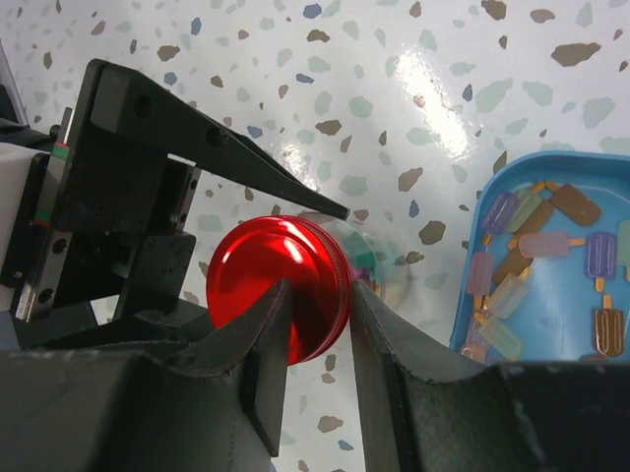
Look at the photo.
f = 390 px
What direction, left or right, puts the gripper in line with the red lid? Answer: Left, no doubt.
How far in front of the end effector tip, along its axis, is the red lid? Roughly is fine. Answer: 2 cm in the pointing direction.
